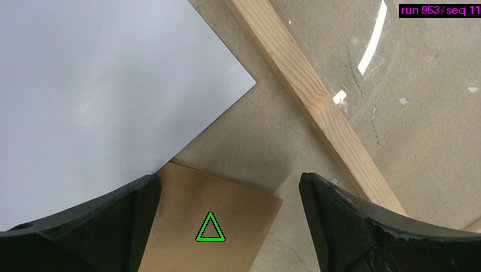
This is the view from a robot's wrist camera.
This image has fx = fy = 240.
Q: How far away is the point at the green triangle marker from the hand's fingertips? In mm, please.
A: 42 millimeters away.
